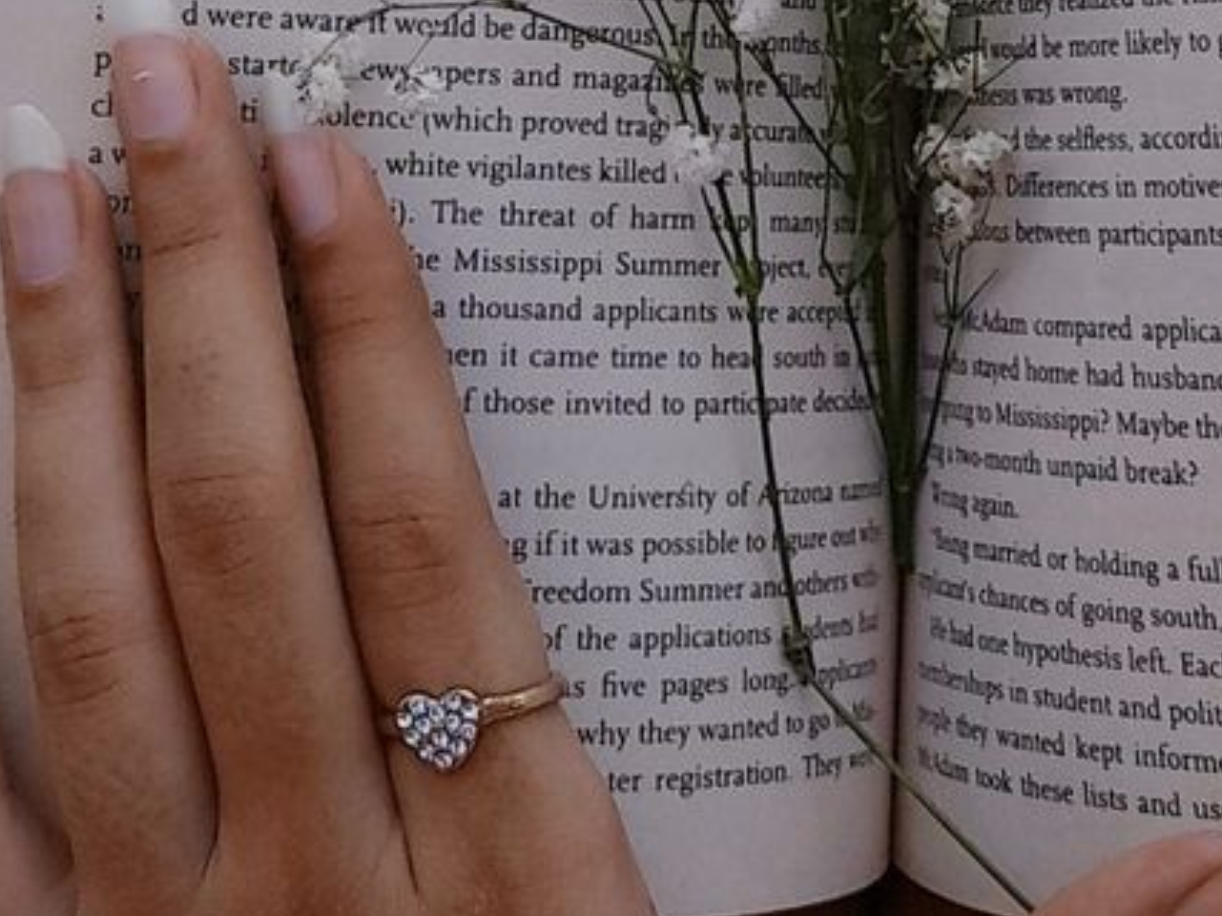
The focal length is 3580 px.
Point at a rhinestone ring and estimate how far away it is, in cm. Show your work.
Position in the image: (459, 719)
Edges: (384, 737), (565, 691)
Apparent span = √((565 - 384)² + (737 - 691)²) = 187 px
True span ≈ 1.8 cm
Depth = focal length · true span / apparent span = 3580 · 1.8 / 187 = 34.5 cm
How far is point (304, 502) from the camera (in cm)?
34.7
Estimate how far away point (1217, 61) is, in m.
0.36
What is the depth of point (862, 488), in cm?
38.5
